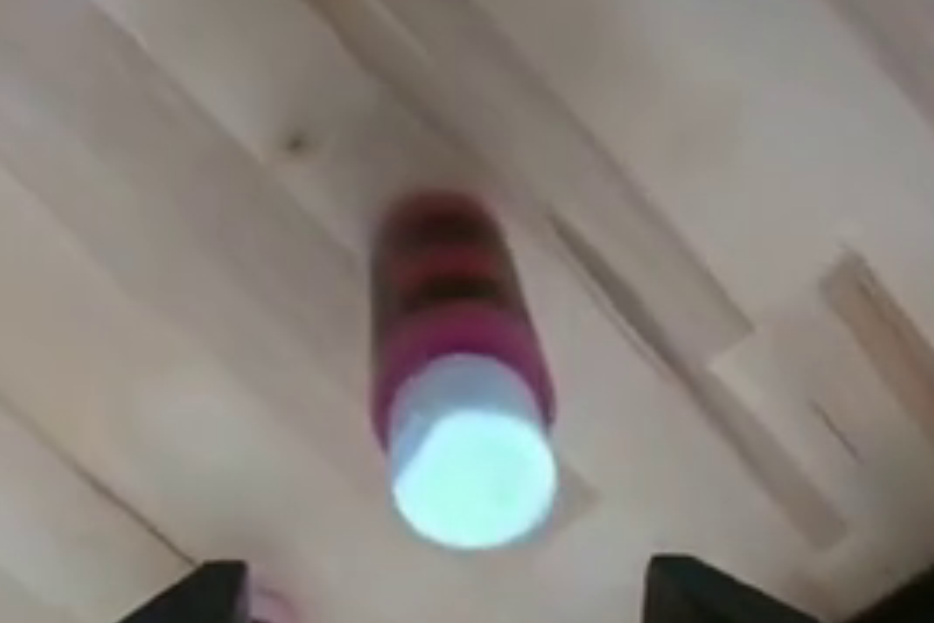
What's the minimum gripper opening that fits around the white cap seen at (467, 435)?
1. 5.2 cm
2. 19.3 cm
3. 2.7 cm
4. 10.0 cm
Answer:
3. 2.7 cm
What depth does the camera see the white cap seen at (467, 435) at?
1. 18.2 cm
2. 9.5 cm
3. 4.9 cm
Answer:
1. 18.2 cm
